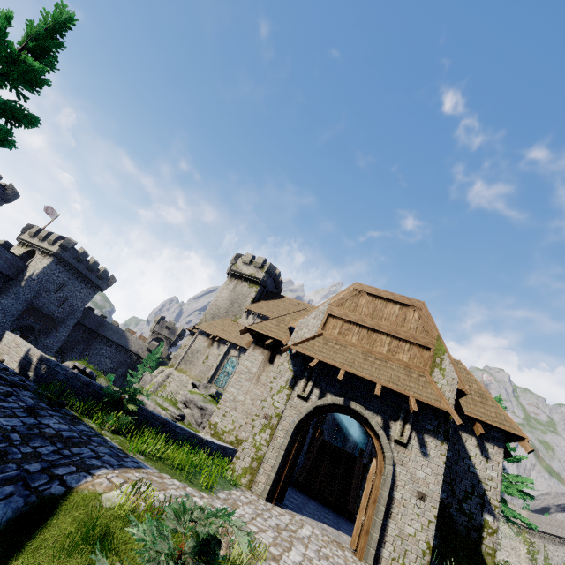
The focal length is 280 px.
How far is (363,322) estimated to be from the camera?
12.0 m

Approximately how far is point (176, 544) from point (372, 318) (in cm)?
997

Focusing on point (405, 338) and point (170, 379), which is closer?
point (405, 338)

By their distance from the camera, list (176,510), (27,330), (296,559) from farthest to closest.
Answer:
(27,330), (296,559), (176,510)

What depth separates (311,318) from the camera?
12.5 metres

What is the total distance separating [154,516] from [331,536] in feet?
24.5

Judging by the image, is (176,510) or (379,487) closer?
(176,510)

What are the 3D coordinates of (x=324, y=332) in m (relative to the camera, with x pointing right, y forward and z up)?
(1.79, 12.05, -2.13)

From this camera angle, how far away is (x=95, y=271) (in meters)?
48.6

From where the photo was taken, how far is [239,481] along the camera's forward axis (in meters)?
9.54

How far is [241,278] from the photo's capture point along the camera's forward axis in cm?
4462

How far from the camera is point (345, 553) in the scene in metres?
7.94

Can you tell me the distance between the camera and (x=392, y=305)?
487 inches

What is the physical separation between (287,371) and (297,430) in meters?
2.15

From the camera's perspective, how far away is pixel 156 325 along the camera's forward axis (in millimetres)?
60781

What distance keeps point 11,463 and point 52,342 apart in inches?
2060

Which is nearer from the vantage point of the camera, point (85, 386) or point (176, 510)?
point (176, 510)

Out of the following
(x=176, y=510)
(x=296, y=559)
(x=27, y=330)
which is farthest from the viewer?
(x=27, y=330)

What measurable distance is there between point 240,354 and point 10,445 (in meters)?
30.2

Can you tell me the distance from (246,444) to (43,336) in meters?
49.6

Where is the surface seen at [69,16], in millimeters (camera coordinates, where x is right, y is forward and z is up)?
(-6745, 8938, 8421)

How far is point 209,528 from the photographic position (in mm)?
3375

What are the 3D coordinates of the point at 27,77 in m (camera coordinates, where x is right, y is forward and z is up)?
(-7.52, 8.34, 6.06)
